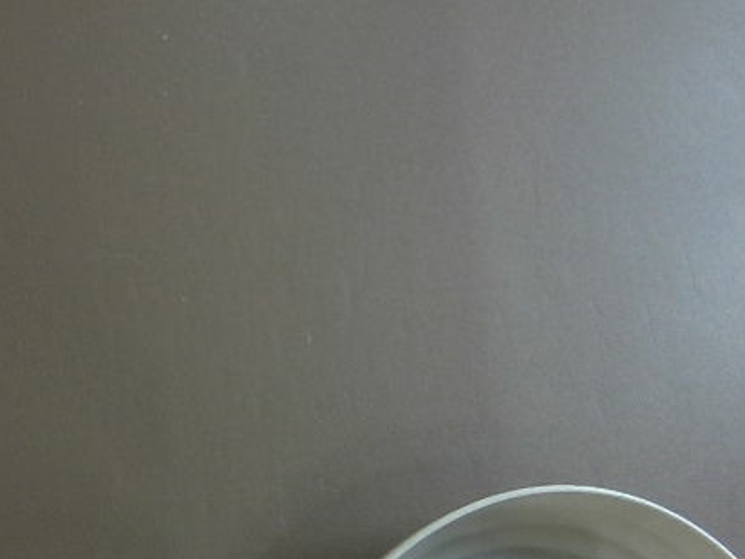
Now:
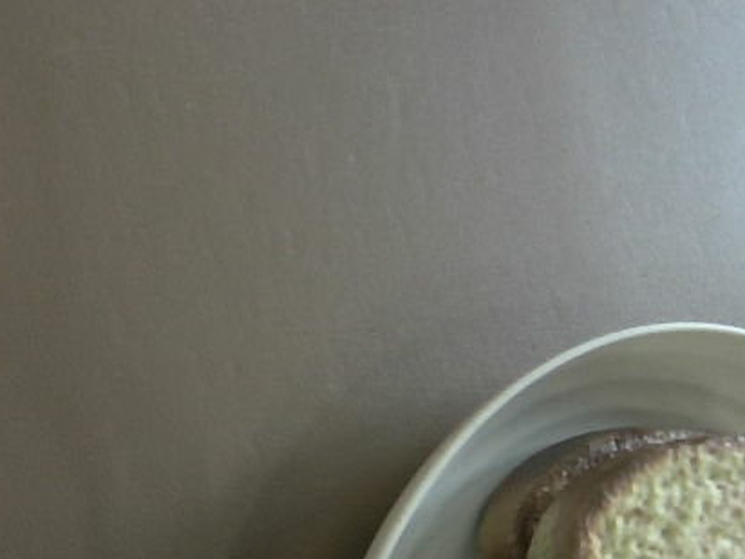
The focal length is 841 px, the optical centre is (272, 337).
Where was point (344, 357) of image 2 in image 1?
[294, 499]
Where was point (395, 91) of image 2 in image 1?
[348, 286]
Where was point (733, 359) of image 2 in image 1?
[612, 511]
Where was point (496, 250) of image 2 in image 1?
[424, 413]
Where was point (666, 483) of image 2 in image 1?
out of view
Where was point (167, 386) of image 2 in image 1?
[153, 520]
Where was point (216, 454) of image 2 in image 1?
out of view
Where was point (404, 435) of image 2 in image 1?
out of view
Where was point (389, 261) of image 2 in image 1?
[335, 422]
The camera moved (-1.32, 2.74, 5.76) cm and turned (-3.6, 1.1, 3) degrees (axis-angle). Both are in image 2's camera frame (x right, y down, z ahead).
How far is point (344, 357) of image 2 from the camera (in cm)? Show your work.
Same point in image 1: (294, 499)
Lens distortion: small
Corrected for the turn = (294, 499) rotated by (3.6, -1.1, -3) degrees = (285, 444)
Shift in y = 444 - 357 = 87 px
Pixels from centre = 444 - 337 = 107 px
Depth = (focal length * move down - pixels from centre * move ahead) / shift = (841 * 2.74 - 107 * 5.76) / 87 = (2304.34 - 616.32) / 87 = 1688.02 / 87 = 19.4 cm
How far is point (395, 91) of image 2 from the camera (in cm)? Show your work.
Same point in image 1: (348, 286)
Lens distortion: small
Corrected for the turn = (348, 286) rotated by (3.6, -1.1, -3) degrees = (328, 229)
Shift in y = 229 - 91 = 138 px
Pixels from centre = 229 - 337 = -108 px
Depth = (focal length * move down - pixels from centre * move ahead) / shift = (841 * 2.74 - (-108) * 5.76) / 138 = (2304.34 - (-622.08)) / 138 = 2926.42 / 138 = 21.2 cm
